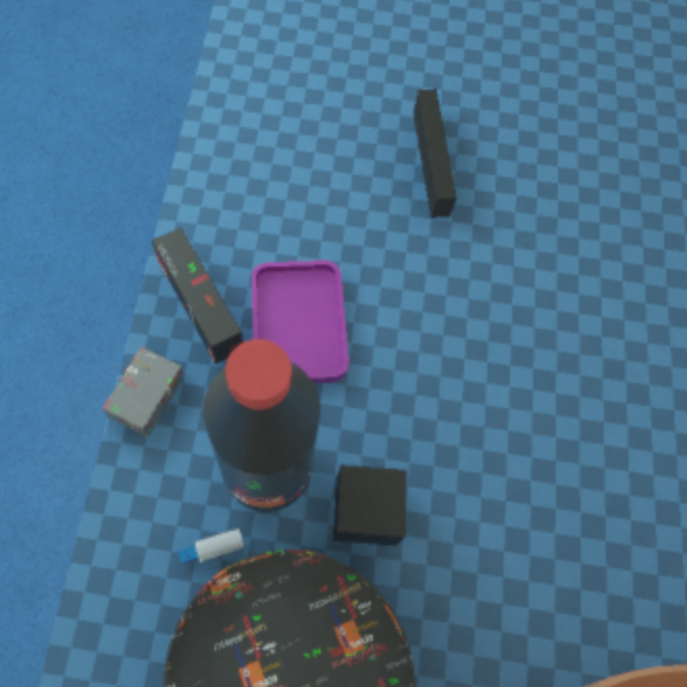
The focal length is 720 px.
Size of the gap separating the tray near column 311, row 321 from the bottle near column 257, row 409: 3.0 centimeters
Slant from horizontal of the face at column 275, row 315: 0°
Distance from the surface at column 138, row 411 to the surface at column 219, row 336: 7.7 centimeters
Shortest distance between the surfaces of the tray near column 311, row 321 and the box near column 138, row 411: 5.2 centimeters
